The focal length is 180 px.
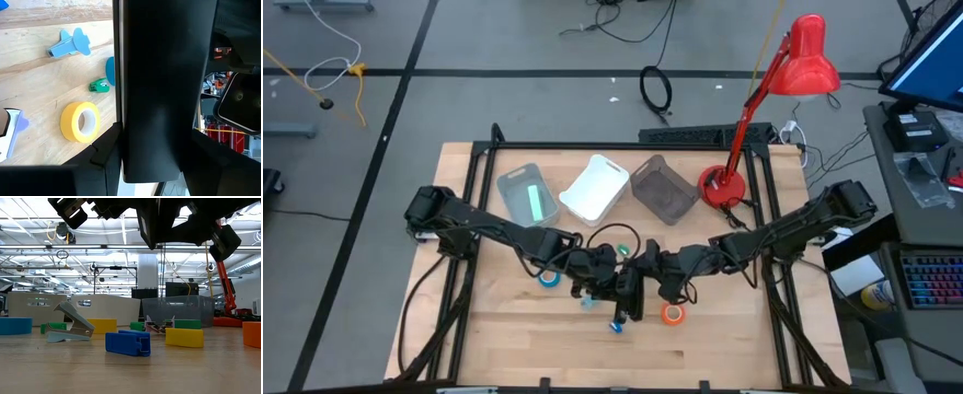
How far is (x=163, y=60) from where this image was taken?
6.5 cm

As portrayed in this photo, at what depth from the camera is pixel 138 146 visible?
0.082m

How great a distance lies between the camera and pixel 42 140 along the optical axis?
0.226m

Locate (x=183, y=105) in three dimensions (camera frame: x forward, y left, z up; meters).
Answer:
(0.074, -0.022, -0.003)

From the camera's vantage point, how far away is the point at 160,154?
0.085 metres

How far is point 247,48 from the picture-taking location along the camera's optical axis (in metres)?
0.094

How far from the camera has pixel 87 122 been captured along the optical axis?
28.9 cm

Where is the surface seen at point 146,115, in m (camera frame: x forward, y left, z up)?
(0.075, -0.007, -0.008)

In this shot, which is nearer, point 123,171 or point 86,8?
point 123,171

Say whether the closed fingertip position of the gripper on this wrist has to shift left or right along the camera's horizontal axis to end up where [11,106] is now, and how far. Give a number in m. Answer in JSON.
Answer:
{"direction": "left", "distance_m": 0.143}

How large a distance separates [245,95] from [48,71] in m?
0.226

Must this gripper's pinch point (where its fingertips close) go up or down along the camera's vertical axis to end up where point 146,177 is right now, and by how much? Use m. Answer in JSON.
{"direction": "down", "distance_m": 0.022}

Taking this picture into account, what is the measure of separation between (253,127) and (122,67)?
0.110 metres

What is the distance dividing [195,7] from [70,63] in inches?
9.52

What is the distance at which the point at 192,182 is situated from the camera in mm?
80

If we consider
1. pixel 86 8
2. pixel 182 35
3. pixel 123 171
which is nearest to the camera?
pixel 182 35

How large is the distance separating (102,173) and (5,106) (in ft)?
0.605

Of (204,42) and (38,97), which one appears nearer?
(204,42)

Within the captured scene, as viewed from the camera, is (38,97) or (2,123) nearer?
(2,123)

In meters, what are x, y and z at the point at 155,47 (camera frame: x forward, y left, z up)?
(0.063, -0.009, 0.018)

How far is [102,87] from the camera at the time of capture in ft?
1.034

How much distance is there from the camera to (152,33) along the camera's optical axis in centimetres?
6.1

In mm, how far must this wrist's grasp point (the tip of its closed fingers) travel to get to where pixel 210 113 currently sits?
2193

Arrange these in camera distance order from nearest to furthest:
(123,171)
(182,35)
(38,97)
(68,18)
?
(182,35) → (123,171) → (38,97) → (68,18)

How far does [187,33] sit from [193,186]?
0.065 metres

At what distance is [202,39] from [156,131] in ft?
0.137

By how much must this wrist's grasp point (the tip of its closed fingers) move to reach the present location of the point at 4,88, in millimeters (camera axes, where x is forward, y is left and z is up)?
(80, 147, 29)
